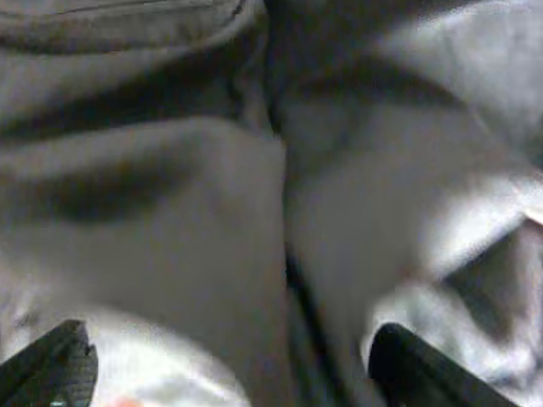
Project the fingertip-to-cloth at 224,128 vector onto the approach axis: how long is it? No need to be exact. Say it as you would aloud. Nine centimetres.
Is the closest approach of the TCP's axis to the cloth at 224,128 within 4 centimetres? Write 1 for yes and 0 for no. 1
